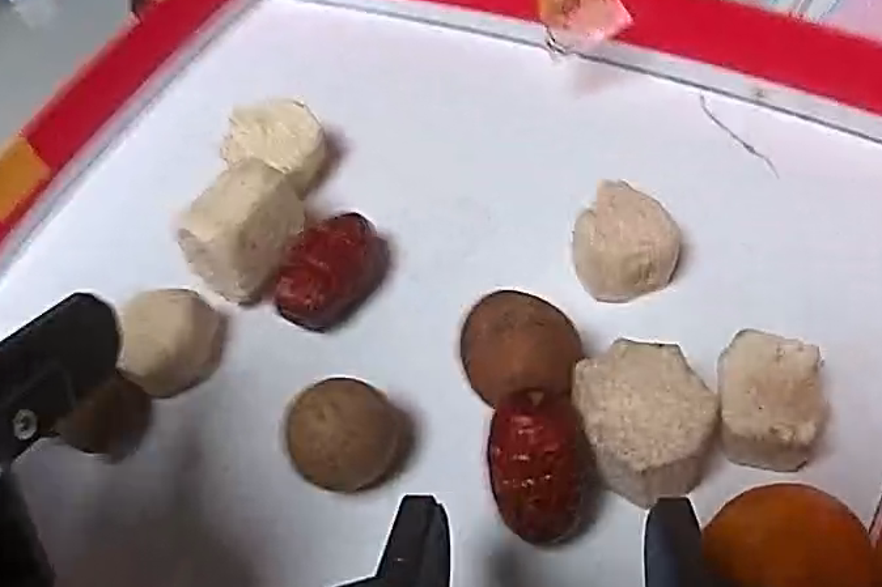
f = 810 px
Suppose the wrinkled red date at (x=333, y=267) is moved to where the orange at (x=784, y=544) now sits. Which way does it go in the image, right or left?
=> Right.
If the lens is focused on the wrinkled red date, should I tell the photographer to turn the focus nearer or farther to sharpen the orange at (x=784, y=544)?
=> Nearer.
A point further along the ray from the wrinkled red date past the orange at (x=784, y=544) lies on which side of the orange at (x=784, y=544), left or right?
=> Right.
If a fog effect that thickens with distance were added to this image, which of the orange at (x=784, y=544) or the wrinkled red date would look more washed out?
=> The wrinkled red date.
